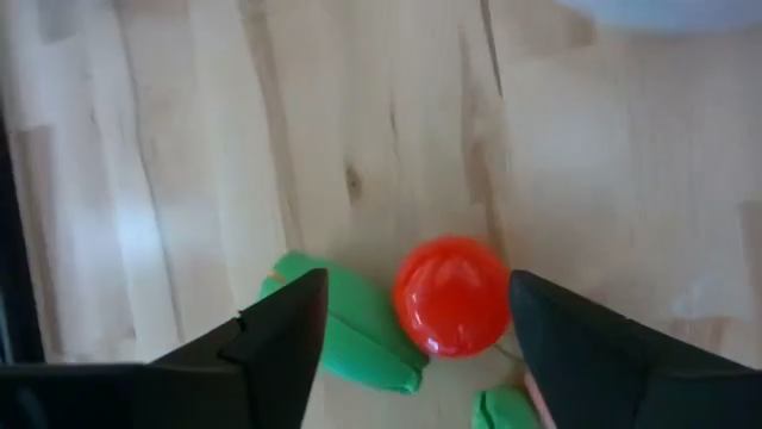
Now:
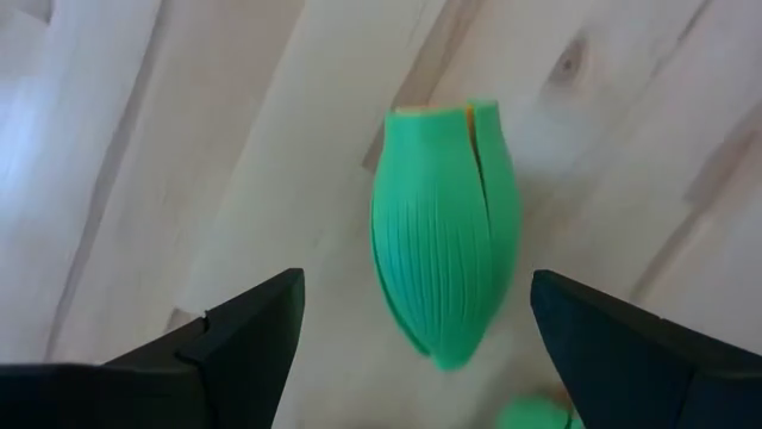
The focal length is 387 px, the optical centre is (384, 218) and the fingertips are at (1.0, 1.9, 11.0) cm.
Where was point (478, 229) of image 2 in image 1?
[342, 319]
